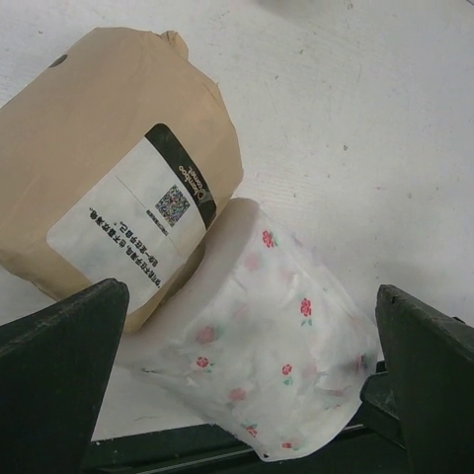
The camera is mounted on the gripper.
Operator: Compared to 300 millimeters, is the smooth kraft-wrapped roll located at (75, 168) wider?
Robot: no
